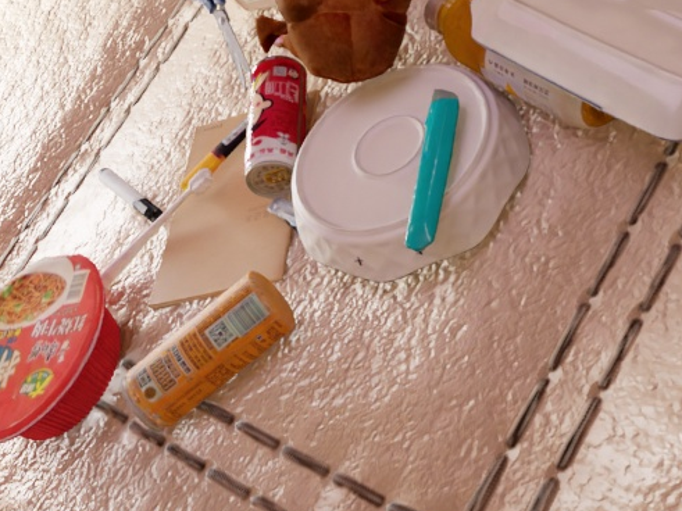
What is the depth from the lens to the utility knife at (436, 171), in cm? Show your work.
Opposite edges: (447, 90), (419, 253)
True size across the view ≈ 12.4 cm
Size in pixels = sqrt((447 - 419)^2 + (253 - 90)^2) = 165 px
Focal length ≈ 1270 px
Distance from the camera = focal length * true size / size in pixels = 1270 * 12.4 / 165 = 95.4 cm
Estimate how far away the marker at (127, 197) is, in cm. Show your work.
Opposite edges: (99, 169), (158, 218)
True size across the view ≈ 7.7 cm
Size in pixels = sqrt((158 - 99)^2 + (218 - 169)^2) = 77 px
Distance from the camera = focal length * true size / size in pixels = 1270 * 7.7 / 77 = 127.0 cm
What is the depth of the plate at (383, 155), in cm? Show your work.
Opposite edges: (292, 173), (527, 171)
True size across the view ≈ 18.8 cm
Size in pixels = sqrt((527 - 292)^2 + (173 - 171)^2) = 235 px
Distance from the camera = focal length * true size / size in pixels = 1270 * 18.8 / 235 = 101.6 cm
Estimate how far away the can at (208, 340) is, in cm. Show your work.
Opposite edges: (134, 410), (281, 293)
True size across the view ≈ 15.2 cm
Size in pixels = sqrt((281 - 134)^2 + (410 - 293)^2) = 188 px
Distance from the camera = focal length * true size / size in pixels = 1270 * 15.2 / 188 = 102.7 cm
